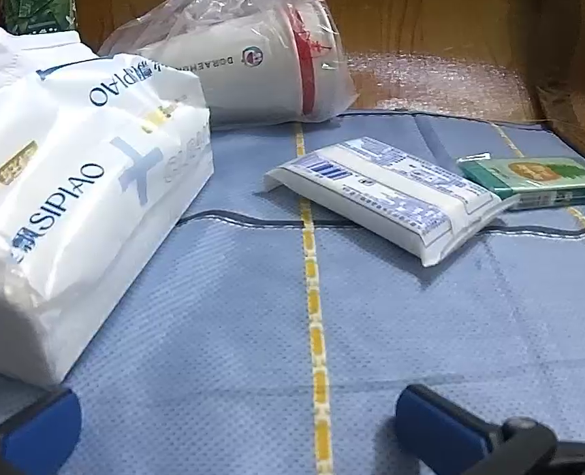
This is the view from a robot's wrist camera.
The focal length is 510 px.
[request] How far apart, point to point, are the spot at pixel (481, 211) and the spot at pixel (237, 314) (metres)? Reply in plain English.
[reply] My estimate is 0.128 metres.
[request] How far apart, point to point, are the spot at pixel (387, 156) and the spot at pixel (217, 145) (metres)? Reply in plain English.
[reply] My estimate is 0.103 metres.
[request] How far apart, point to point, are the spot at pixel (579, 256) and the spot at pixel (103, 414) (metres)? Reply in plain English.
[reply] My estimate is 0.217 metres.
